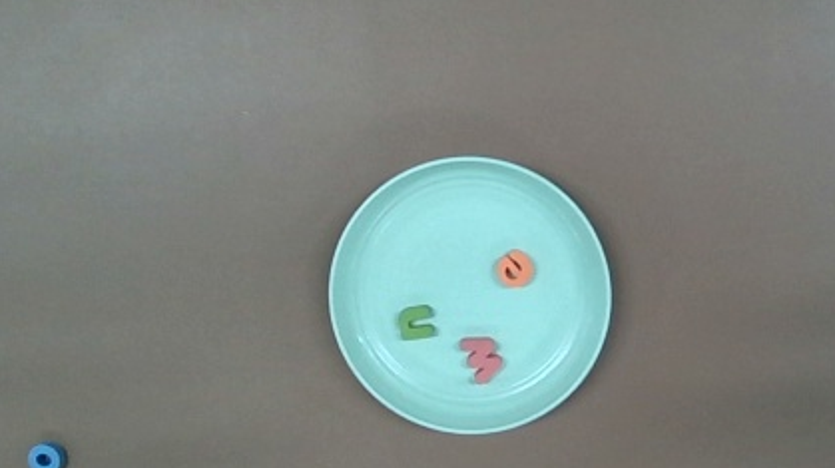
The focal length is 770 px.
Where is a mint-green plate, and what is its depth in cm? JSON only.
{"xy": [423, 243], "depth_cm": 55.9}
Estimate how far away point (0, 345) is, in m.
0.584
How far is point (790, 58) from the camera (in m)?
0.540
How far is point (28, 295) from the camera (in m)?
0.578
